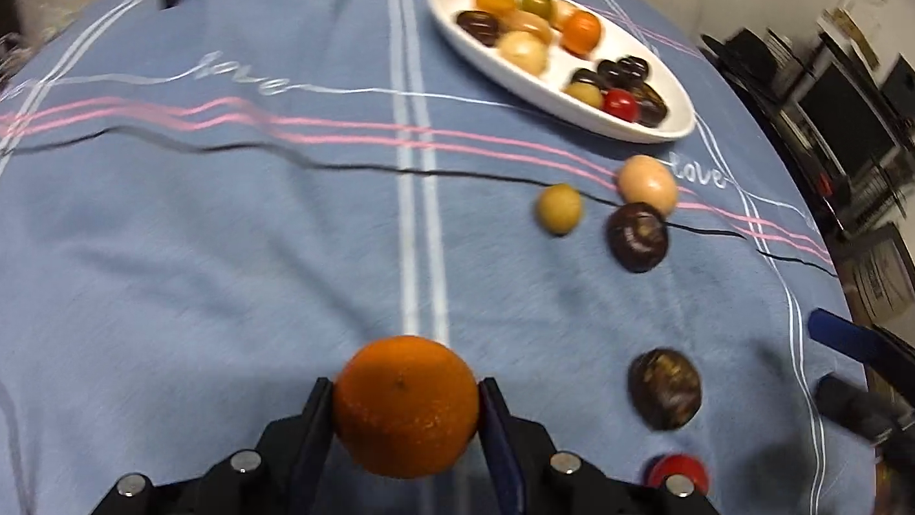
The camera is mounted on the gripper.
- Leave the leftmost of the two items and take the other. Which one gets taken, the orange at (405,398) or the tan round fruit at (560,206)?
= the tan round fruit
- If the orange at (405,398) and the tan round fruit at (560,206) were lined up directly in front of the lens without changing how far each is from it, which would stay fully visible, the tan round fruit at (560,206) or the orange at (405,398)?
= the orange
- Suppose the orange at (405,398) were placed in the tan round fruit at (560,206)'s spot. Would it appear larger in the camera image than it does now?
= no
